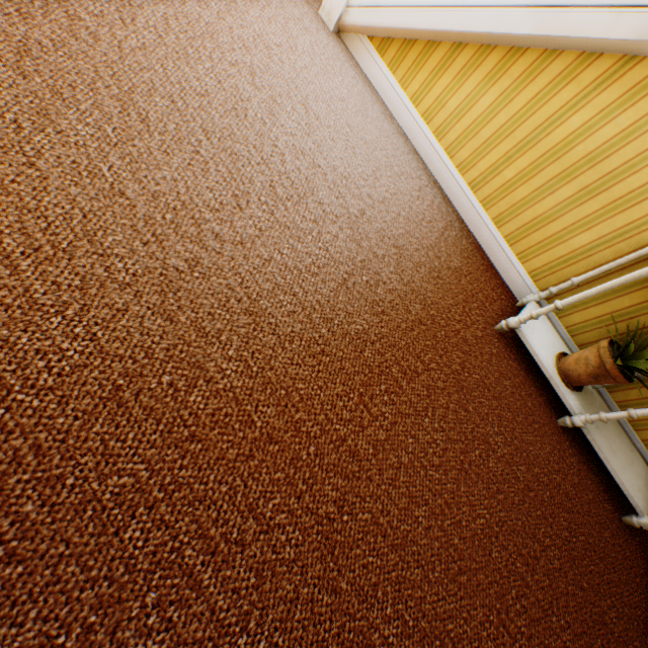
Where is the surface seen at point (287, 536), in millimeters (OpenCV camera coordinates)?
(-126, 721, 1101)

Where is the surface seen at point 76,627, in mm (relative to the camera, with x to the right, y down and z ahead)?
(-605, 741, 792)

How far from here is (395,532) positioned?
1.31 m

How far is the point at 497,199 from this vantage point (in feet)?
7.79

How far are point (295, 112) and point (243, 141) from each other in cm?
53

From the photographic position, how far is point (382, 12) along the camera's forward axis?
2.36 meters

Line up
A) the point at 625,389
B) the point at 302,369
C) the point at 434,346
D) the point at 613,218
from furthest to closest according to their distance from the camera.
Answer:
1. the point at 625,389
2. the point at 613,218
3. the point at 434,346
4. the point at 302,369

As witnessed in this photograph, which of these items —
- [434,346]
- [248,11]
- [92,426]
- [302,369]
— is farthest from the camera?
[248,11]

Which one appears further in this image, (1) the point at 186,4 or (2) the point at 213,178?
(1) the point at 186,4

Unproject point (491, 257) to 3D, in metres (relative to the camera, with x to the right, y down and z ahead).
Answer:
(1.32, -0.52, 2.55)

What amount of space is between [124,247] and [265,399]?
763 mm

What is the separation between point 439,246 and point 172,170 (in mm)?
1707

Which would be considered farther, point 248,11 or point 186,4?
point 248,11

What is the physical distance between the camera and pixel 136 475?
958 millimetres

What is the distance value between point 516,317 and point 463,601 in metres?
1.57

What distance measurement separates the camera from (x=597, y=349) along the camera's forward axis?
6.56ft

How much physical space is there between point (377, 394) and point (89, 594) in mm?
1149

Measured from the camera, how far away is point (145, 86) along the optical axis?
1.50m

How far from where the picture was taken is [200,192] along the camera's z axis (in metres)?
1.44

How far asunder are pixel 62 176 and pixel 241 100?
1.06 metres

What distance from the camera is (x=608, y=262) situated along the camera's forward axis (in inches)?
82.1

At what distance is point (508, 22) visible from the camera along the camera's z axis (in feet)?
6.29

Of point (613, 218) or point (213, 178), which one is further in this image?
point (613, 218)
